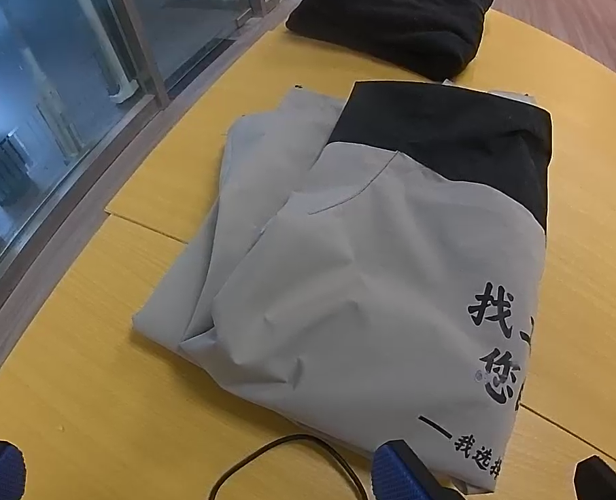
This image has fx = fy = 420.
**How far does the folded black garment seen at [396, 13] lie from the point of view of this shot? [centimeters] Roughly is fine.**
50

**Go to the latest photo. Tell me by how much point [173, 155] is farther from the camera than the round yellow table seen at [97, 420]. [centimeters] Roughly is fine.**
15

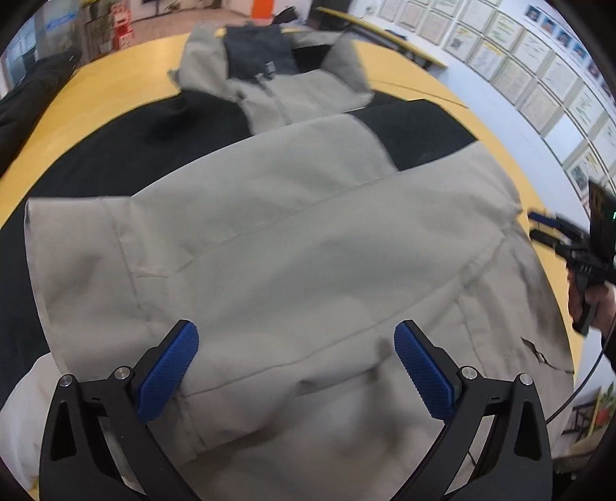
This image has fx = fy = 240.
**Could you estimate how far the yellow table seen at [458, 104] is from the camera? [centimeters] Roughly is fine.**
52

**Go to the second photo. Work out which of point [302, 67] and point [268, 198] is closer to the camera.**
point [268, 198]

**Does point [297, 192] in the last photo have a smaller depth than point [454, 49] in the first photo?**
yes

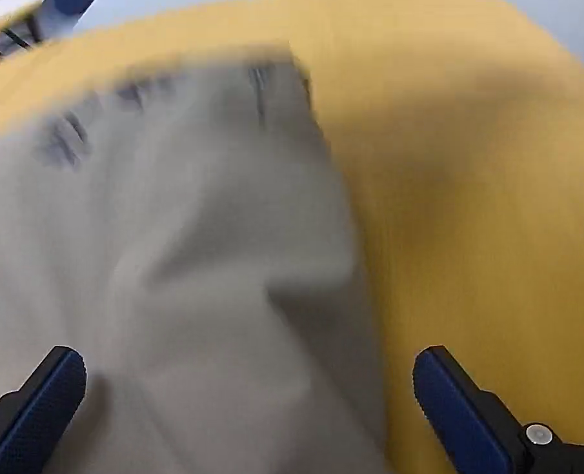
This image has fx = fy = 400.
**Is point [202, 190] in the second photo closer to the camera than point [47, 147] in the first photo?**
yes

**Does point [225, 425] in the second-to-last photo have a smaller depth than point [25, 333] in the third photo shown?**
yes

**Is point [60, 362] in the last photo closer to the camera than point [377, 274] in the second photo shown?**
yes

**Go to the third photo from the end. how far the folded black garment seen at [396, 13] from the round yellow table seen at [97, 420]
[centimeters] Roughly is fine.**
58

